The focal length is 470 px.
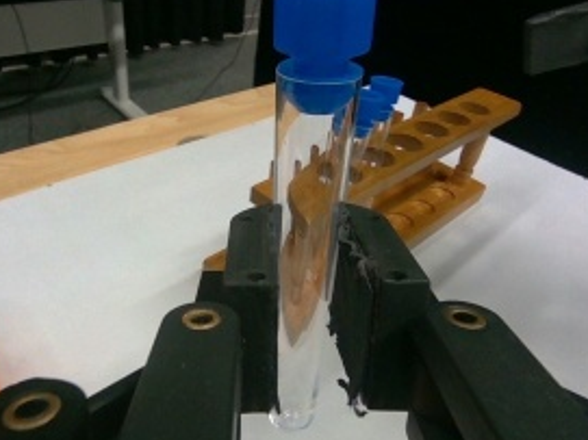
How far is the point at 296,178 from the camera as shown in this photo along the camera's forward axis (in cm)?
7.2

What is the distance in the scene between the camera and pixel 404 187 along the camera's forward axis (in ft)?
1.240

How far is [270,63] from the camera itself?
1.495m

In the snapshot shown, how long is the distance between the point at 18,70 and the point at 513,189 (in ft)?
6.926

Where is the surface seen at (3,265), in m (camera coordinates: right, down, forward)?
(-0.175, 0.027, 0.270)

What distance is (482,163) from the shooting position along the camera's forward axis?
0.459 meters

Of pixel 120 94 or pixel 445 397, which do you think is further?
pixel 120 94

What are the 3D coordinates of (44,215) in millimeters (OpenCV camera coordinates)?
(-171, -3, 311)

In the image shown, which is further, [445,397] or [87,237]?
[87,237]

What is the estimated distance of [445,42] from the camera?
3.406 ft

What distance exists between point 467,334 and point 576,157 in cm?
94.3

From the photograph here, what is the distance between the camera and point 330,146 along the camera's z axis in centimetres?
6.9

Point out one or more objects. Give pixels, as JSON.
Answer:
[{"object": "clear test tube", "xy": [313, 239]}]

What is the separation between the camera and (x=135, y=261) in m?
0.290

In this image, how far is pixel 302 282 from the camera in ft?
0.273

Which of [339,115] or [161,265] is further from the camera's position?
[161,265]

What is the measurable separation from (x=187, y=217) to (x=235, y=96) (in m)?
0.267

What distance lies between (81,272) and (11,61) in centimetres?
204.6
